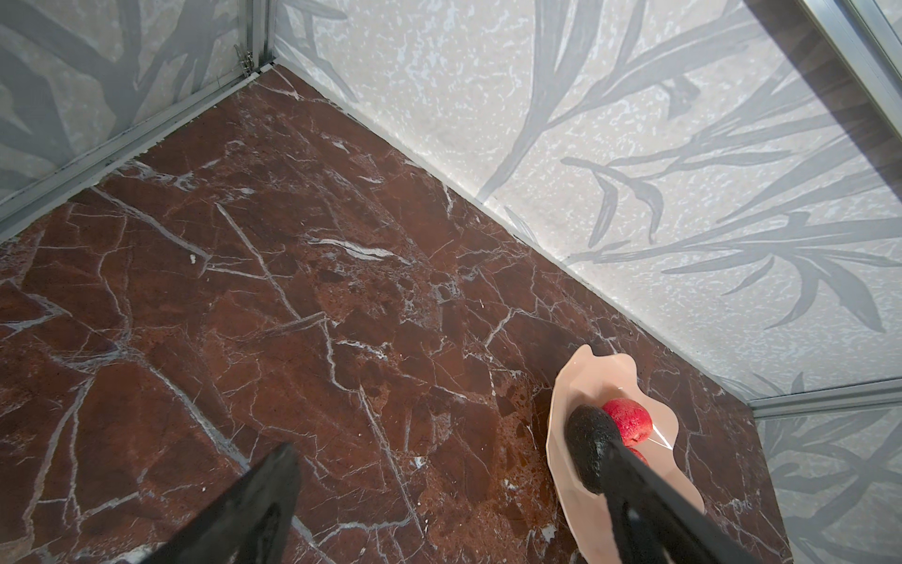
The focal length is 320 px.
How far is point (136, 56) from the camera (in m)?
0.324
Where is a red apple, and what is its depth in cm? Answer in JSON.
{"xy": [625, 410], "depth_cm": 40.5}
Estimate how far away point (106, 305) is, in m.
0.248
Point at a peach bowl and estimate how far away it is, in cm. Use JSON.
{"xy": [593, 380], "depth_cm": 44.4}
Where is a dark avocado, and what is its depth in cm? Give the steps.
Position in the image: (590, 427)
Edges: (571, 456), (621, 437)
Apparent size = √((621 − 571)² + (456 − 437)²) = 53 px
Actual size ≈ 6.3 cm
Depth = focal length × actual size ÷ apparent size = 320 × 6.3 ÷ 53 = 38.0 cm
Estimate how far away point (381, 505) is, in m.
0.284
